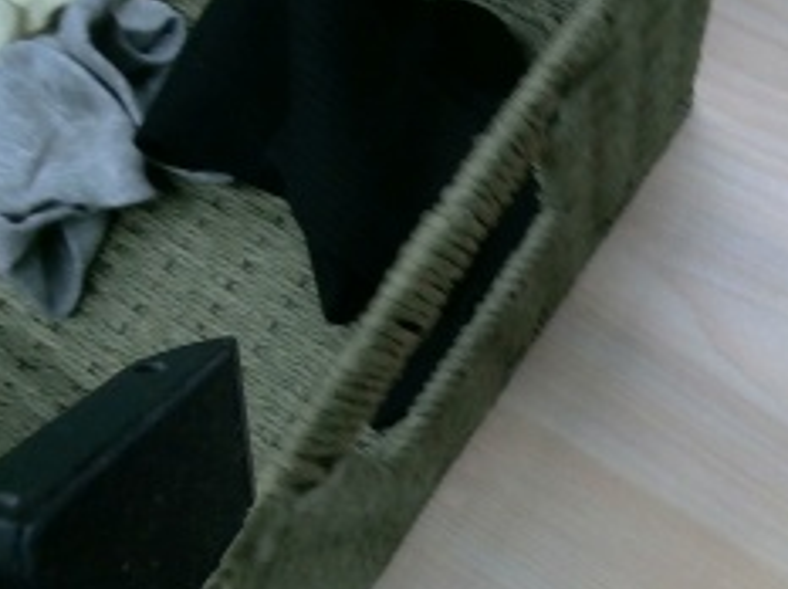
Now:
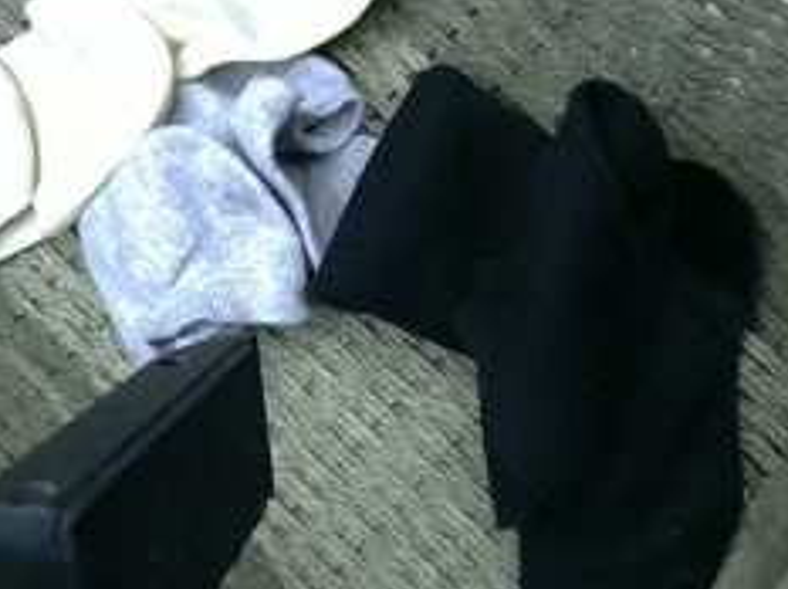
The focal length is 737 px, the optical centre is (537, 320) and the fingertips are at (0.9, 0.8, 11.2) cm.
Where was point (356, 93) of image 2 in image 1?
[180, 18]
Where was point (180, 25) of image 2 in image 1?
out of view
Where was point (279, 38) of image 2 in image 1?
out of view
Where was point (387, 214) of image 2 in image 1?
[195, 74]
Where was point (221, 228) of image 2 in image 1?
[68, 133]
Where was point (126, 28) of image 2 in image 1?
out of view
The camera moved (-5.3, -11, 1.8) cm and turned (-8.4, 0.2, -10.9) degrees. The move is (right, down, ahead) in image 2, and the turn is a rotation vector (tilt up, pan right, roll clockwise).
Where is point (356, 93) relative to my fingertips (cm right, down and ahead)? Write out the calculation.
In image 1: (180, 18)
Lens distortion: small
Corrected for the turn = (180, 18) rotated by (8.4, -0.2, 10.9) degrees = (227, -188)
Parallax in y = -188 - 93 = -281 px
Pixels from centre = -188 - 320 = -508 px
Depth = (focal length * move down - pixels from centre * move ahead) / parallax = (737 * (-11) - (-508) * 1.8) / (-281) = (-8107 - (-914.4)) / (-281) = -7192.6 / (-281) = 25.6 cm
Right of the camera = (x - centre x) * depth / focal length = (356 - 537) * 25.6 / 737 = -6.3 cm
Down from the camera = (y - centre y) * depth / focal length = (93 - 320) * 25.6 / 737 = -7.9 cm
Offset = (right, down, depth) - fingertips = (-6.3, -7.9, 25.6) - (0.9, 0.8, 11.2) = (-7.2, -8.7, 14.4) cm
Would the fingertips close on that exact spot? no
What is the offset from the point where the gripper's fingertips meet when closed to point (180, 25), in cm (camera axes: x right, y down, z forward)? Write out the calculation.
In image 1: out of view, so can't triangulate
Depth by eye ~ 25.3 cm
Right of the camera ~ -12.4 cm
Down from the camera ~ -10.2 cm
Offset = (right, down, depth) - fingertips = (-12.4, -10.2, 25.3) - (0.9, 0.8, 11.2) = (-13.3, -11.0, 14.1) cm
Would the fingertips close on that exact spot? no
